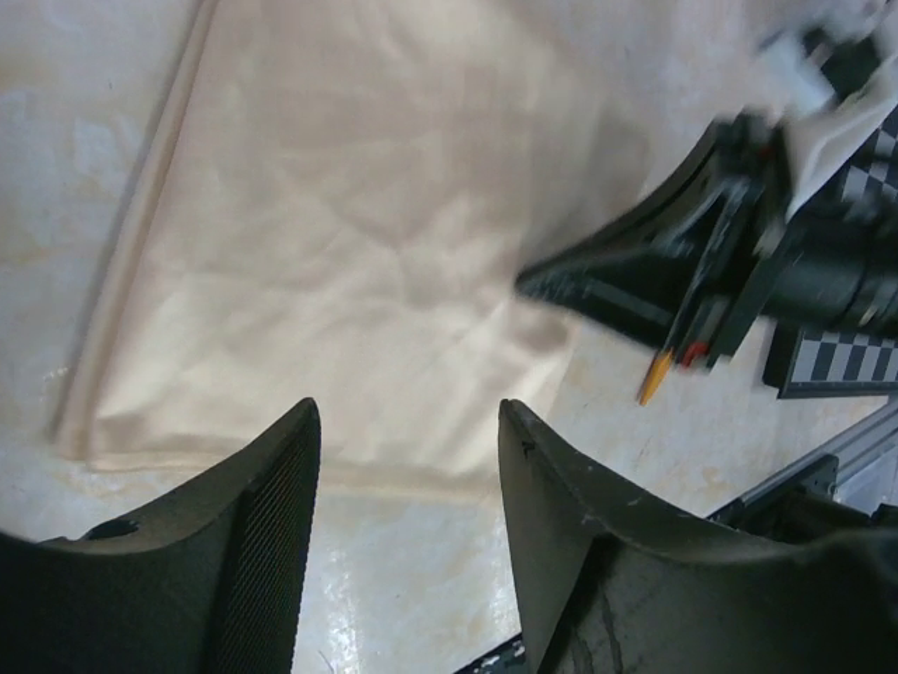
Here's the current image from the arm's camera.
1. What's the distance between the gripper's fingertips and the cloth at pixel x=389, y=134? (Unit: millimetres)
159 millimetres
